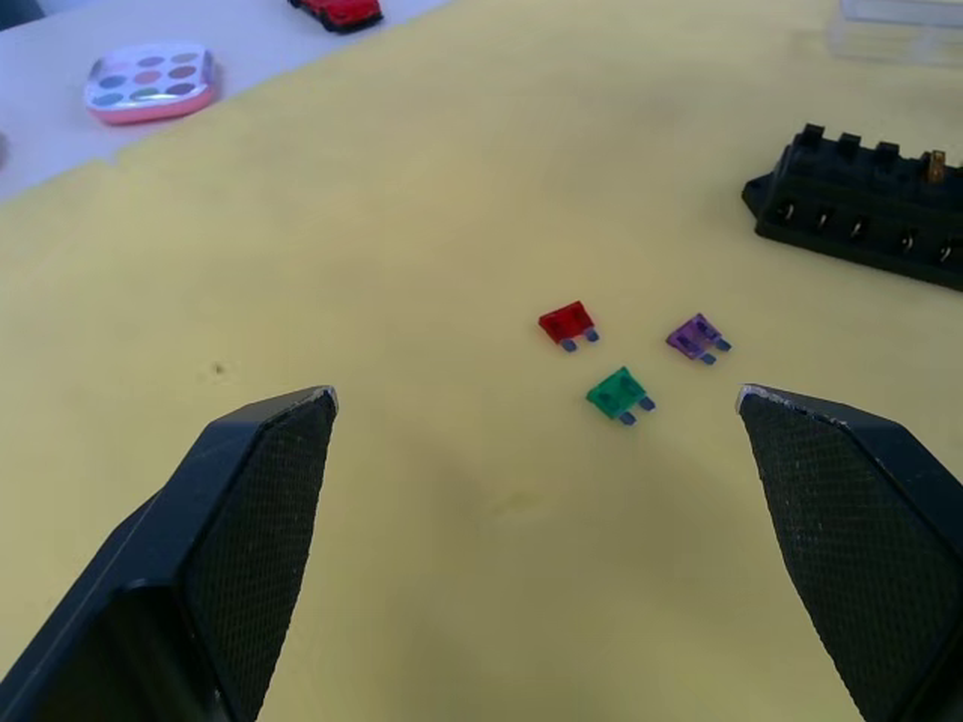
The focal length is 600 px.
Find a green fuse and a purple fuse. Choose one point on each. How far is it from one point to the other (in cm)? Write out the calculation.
Green fuse: at (619, 393), depth ≈ 21.0 cm
Purple fuse: at (695, 334), depth ≈ 22.5 cm
Gap across the image ≈ 3.9 cm
Depth gap = 22.5 - 21.0 = 1.5 cm
Total distance = sqrt(gap across the image^2 + depth gap^2) = sqrt(3.9^2 + 1.5^2) = 4.2 cm
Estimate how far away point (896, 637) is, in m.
0.07
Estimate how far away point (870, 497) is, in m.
0.07
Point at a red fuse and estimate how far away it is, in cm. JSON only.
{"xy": [569, 322], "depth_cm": 23.0}
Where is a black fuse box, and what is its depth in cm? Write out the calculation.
Pixel: (859, 211)
Edges: (847, 260), (879, 141)
Span in the image = sqrt((879 - 847)^2 + (260 - 141)^2) = 123 px
Real span ≈ 5.0 cm
Distance = focal length * real span / span in the image = 600 * 5.0 / 123 = 24.4 cm
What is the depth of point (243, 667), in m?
0.07
